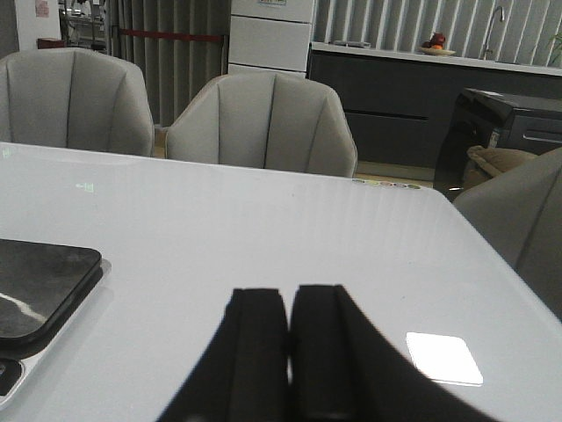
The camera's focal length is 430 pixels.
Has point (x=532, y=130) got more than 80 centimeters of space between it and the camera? Yes
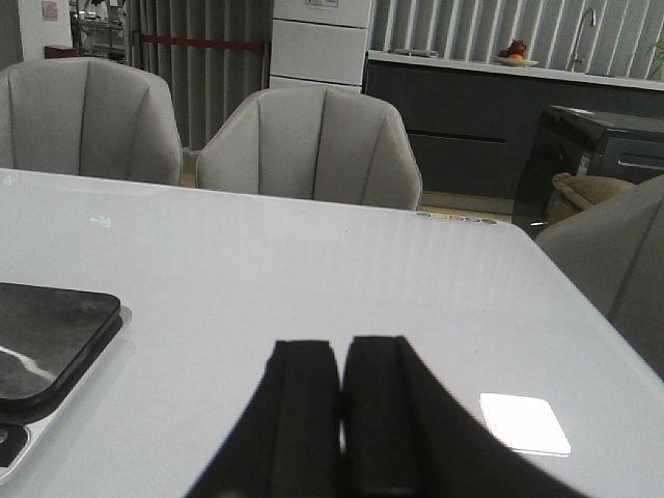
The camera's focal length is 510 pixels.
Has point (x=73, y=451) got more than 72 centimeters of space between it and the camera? No
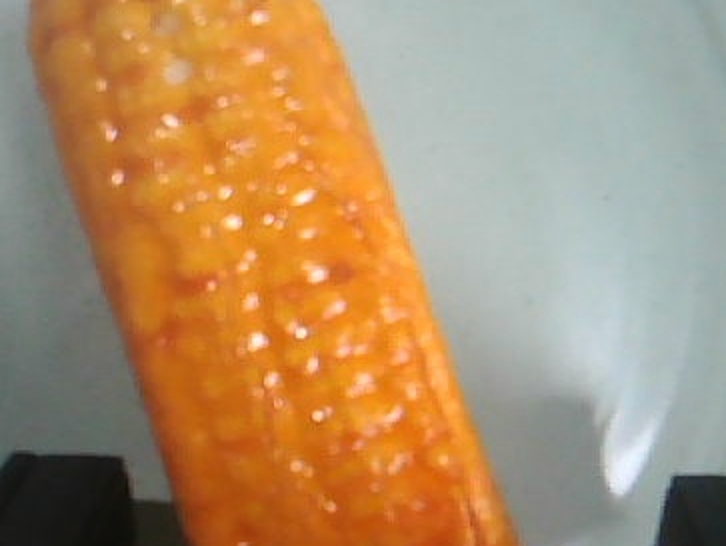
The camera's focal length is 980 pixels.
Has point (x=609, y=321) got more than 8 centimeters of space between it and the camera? Yes
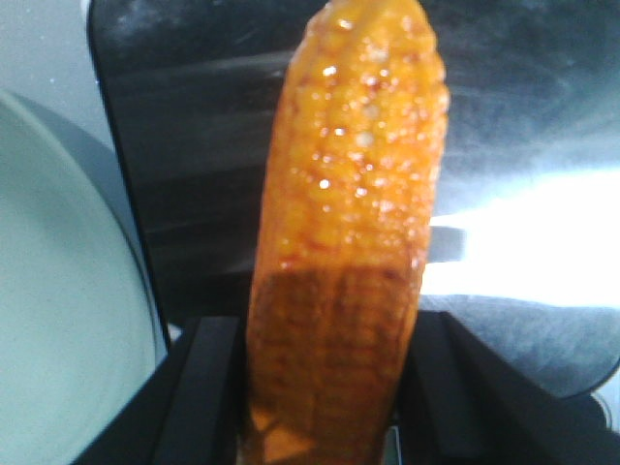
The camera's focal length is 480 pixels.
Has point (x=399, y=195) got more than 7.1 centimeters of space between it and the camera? Yes
